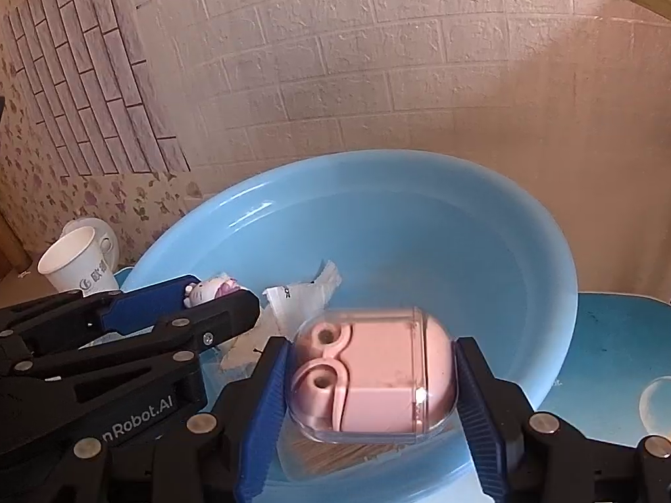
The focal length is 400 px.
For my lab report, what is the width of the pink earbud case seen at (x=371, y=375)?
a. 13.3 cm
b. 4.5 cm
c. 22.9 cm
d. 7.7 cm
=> b
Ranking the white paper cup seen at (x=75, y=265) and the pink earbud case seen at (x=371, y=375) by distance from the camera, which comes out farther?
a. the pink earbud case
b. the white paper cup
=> b
